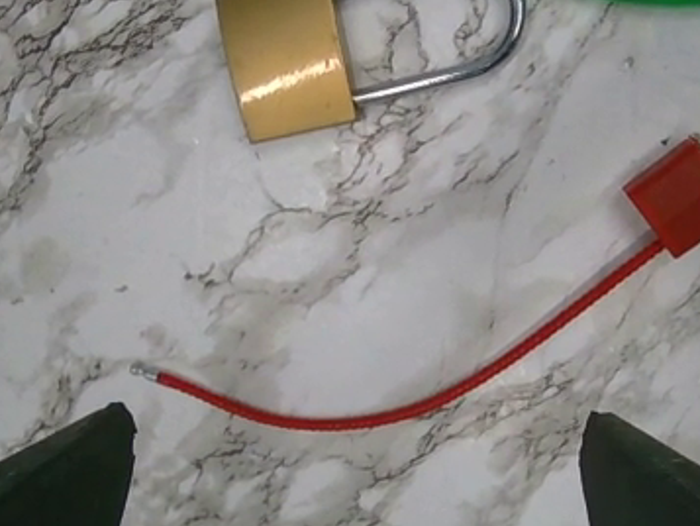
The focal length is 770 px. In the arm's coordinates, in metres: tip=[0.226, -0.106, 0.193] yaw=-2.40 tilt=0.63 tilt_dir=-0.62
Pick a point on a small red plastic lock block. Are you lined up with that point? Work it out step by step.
Small red plastic lock block: at (683, 193)
Where the gripper would land if it went straight down: (438, 269)
Error right in the image ≈ 0.092 m
Error up in the image ≈ 0.034 m
Image right, in the arm's axes = (cos(yaw), sin(yaw)) = (cos(-2.40), sin(-2.40)) = (-0.737, -0.675)
Image up, in the arm's axes = (-sin(yaw), cos(yaw)) = (0.675, -0.737)
Move = error right · image right + error up · image up = 0.092 · (-0.737, -0.675) + 0.034 · (0.675, -0.737) = (-0.045, -0.087) m
Target = tip + move = (0.226, -0.106) + (-0.045, -0.087) = (0.181, -0.193) m
Length of the move = √((-0.045)² + (-0.087)²) = 0.098 m
Lined up (within 0.02 m)? 0.098 ≥ 0.02, so no
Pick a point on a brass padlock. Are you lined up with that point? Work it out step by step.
Brass padlock: at (277, 26)
Where the gripper would land if it went straight down: (438, 269)
Error right in the image ≈ -0.060 m
Error up in the image ≈ 0.094 m
Image right, in the arm's axes = (cos(yaw), sin(yaw)) = (cos(-2.40), sin(-2.40)) = (-0.737, -0.675)
Image up, in the arm's axes = (-sin(yaw), cos(yaw)) = (0.675, -0.737)
Move = error right · image right + error up · image up = -0.060 · (-0.737, -0.675) + 0.094 · (0.675, -0.737) = (0.108, -0.029) m
Target = tip + move = (0.226, -0.106) + (0.108, -0.029) = (0.334, -0.135) m
Length of the move = √(0.108² + (-0.029)²) = 0.112 m
Lined up (within 0.02 m)? 0.112 ≥ 0.02, so no
